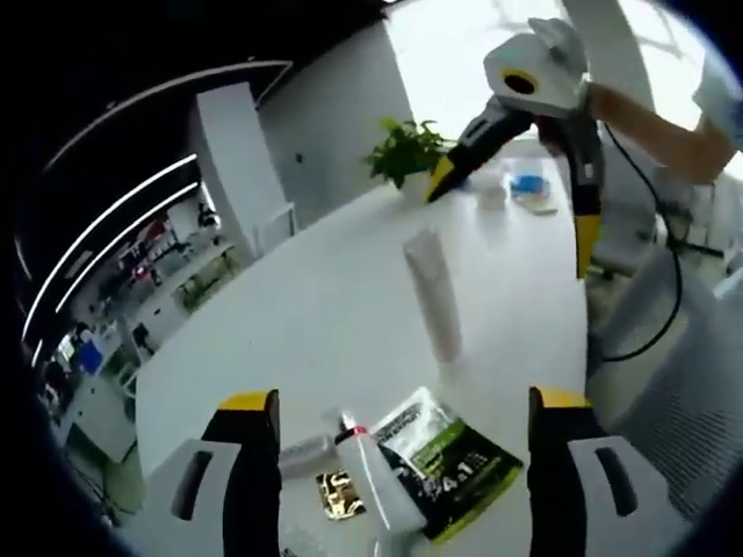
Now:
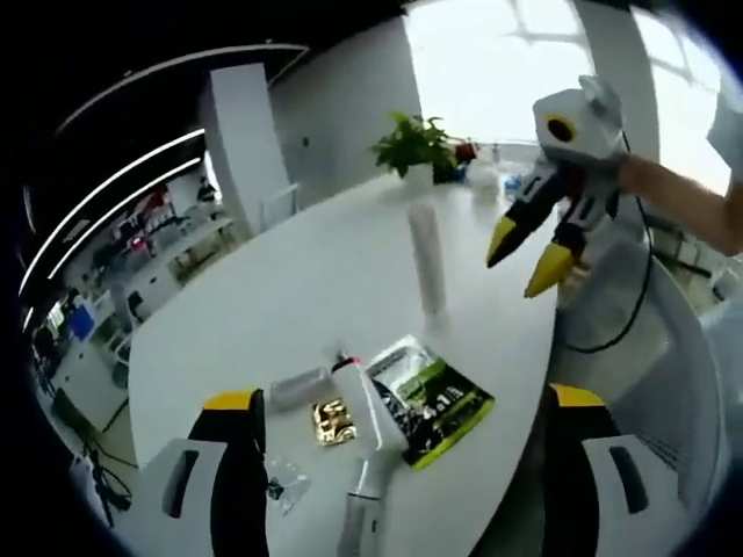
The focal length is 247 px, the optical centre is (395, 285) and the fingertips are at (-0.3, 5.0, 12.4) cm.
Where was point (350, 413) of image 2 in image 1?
[357, 489]
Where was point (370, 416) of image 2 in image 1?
[375, 502]
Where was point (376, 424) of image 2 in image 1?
[382, 510]
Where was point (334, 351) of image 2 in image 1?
[336, 418]
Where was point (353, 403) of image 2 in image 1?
[359, 479]
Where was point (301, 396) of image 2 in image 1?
[306, 464]
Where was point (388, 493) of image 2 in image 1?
out of view
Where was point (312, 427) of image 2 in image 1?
[321, 499]
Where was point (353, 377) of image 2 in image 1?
[357, 451]
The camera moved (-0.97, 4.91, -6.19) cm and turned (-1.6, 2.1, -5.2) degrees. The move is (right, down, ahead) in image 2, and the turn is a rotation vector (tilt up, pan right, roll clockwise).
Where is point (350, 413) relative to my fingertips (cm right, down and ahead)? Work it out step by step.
In image 1: (357, 489)
Lens distortion: too large to triangulate
Depth: about 22.9 cm
Right of the camera: about -4.7 cm
Down from the camera: about 13.3 cm
From the fingertips = (right, down, depth) - fingertips = (-4.7, 13.3, 22.9) - (-0.3, 5.0, 12.4) = (-4.4, 8.3, 10.5) cm
Would closing now pinch that exact spot? no
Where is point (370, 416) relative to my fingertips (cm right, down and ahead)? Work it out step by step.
In image 1: (375, 502)
Lens distortion: too large to triangulate
Depth: about 21.9 cm
Right of the camera: about -2.5 cm
Down from the camera: about 12.9 cm
From the fingertips = (right, down, depth) - fingertips = (-2.5, 12.9, 21.9) - (-0.3, 5.0, 12.4) = (-2.2, 7.9, 9.5) cm
Would closing now pinch that exact spot? no
